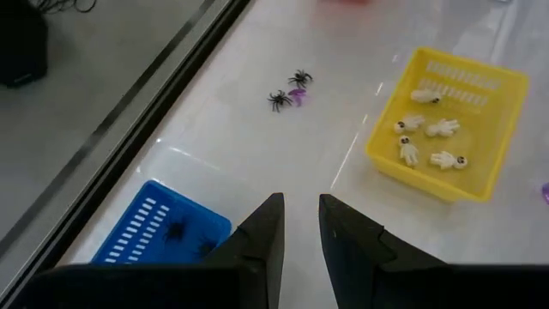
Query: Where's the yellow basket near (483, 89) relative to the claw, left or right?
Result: The answer is right.
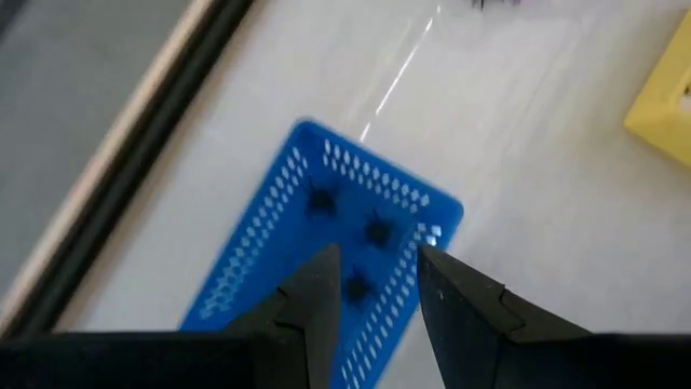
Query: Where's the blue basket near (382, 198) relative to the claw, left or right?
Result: The answer is right.
